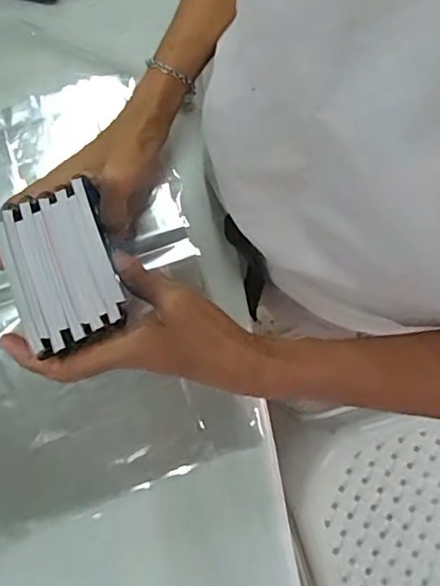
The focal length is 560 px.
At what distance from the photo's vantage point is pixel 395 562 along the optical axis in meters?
0.807

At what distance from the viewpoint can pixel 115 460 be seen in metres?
0.486

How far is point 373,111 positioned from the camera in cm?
23.2

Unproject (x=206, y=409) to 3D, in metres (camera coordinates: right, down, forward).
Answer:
(-0.015, 0.083, 0.496)

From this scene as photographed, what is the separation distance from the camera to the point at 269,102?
0.914 feet

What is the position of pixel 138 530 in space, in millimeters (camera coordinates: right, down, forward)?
(-68, 168, 490)

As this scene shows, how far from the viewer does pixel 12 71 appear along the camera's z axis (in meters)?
0.454

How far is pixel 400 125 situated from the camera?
227 mm

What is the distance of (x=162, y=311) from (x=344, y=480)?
49.8 centimetres

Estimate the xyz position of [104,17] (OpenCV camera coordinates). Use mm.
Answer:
(-106, -258, 465)

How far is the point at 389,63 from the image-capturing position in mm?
216

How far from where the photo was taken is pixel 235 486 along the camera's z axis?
50.2 centimetres

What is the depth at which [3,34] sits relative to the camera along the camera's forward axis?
44.7 cm

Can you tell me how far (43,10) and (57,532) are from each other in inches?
17.09

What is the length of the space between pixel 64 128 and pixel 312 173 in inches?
10.43
